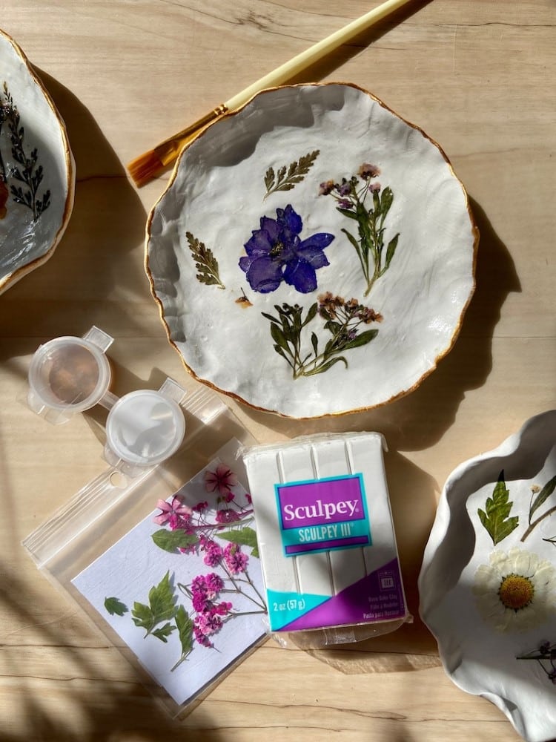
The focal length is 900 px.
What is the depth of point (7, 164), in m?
0.335
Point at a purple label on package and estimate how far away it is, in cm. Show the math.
Pixel: (322, 514)
Opposite edges: (279, 519), (365, 510)
Size in pixels = √((365 - 279)² + (519 - 510)²) = 86 px
Real size ≈ 3.1 cm
Distance from the camera = focal length × real size / size in pixels = 900 × 3.1 / 86 = 32.4 cm
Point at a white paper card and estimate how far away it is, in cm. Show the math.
Pixel: (185, 582)
Opposite edges: (159, 682), (223, 450)
Size in pixels = √((223 - 159)² + (682 - 450)²) = 241 px
Real size ≈ 9.0 cm
Distance from the camera = focal length × real size / size in pixels = 900 × 9.0 / 241 = 33.6 cm
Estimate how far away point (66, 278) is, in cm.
34.0
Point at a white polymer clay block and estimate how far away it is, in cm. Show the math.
Pixel: (326, 532)
Opposite edges: (308, 437), (342, 624)
Size in pixels = √((342 - 308)² + (624 - 437)²) = 190 px
Real size ≈ 6.7 cm
Distance from the camera = focal length × real size / size in pixels = 900 × 6.7 / 190 = 31.7 cm
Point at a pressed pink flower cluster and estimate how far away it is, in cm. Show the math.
Pixel: (213, 553)
Opposite edges: (207, 471), (212, 645)
Size in pixels = √((212 - 207)² + (645 - 471)²) = 174 px
Real size ≈ 6.5 cm
Distance from the camera = focal length × real size / size in pixels = 900 × 6.5 / 174 = 33.6 cm
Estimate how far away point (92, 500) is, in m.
0.339
